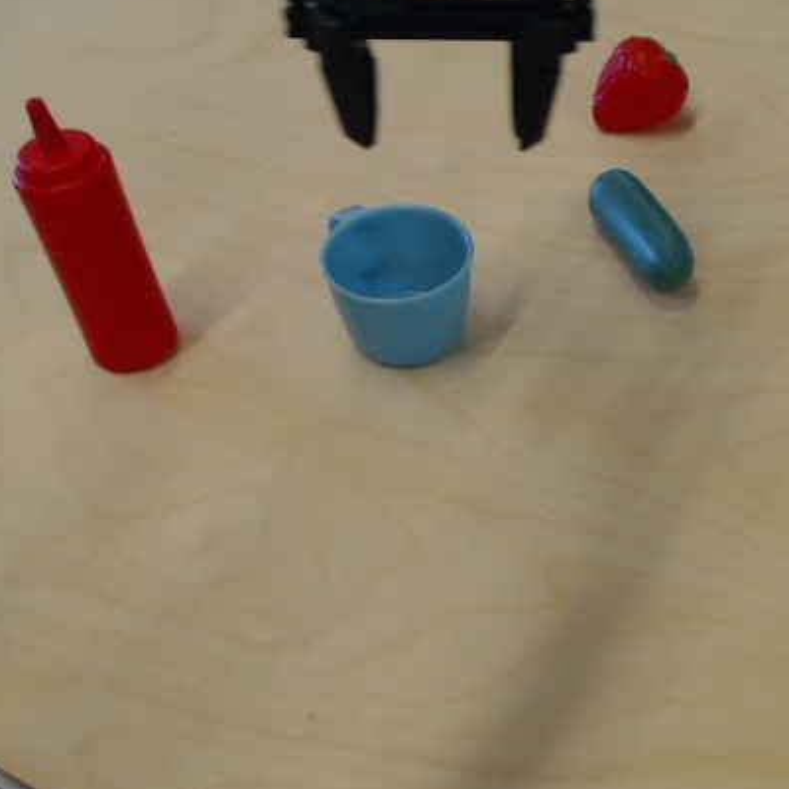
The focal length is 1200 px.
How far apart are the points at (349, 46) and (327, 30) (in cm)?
0.9
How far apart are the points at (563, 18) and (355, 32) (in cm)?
6.7
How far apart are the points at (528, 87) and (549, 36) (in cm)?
2.1
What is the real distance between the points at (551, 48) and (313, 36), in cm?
7.8
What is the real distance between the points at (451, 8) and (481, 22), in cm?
1.1
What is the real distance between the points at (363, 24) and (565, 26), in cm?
6.6
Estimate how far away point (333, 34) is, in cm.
38.1
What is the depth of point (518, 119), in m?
0.41
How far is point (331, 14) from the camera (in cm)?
38.0
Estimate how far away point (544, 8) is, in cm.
38.3
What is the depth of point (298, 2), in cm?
38.5
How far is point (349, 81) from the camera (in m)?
0.40
